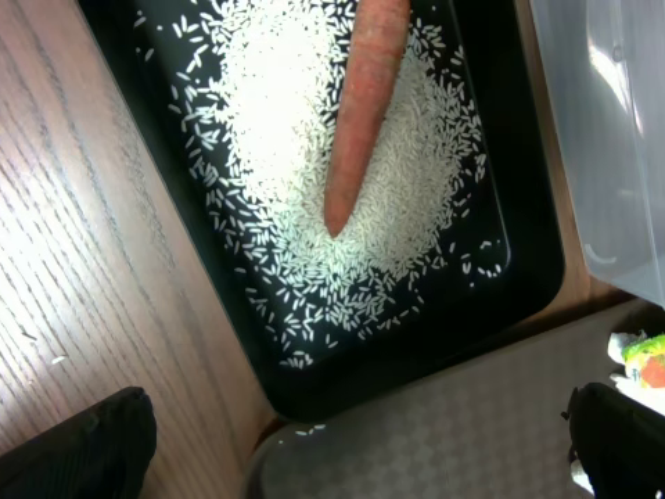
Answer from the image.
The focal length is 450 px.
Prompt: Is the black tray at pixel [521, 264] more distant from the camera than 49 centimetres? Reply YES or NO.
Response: NO

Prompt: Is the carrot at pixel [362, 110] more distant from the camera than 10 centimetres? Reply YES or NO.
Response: YES

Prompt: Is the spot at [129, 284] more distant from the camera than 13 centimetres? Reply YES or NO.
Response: YES

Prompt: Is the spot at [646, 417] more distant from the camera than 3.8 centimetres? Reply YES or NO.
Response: YES

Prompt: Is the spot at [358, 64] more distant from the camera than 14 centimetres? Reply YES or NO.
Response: YES

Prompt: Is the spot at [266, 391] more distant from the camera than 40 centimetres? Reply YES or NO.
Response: NO

